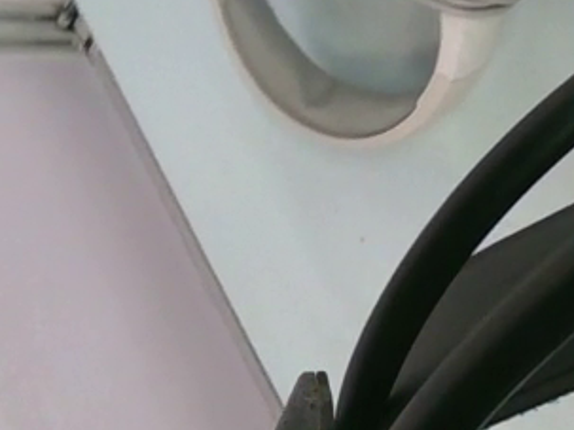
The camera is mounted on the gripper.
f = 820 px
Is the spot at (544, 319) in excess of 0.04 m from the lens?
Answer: yes
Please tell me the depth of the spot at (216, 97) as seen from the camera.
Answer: It's roughly 0.582 m from the lens.
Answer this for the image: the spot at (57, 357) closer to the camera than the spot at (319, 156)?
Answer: no
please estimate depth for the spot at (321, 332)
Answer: Somewhere near 0.540 m.
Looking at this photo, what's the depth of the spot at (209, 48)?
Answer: 0.579 m, roughly.
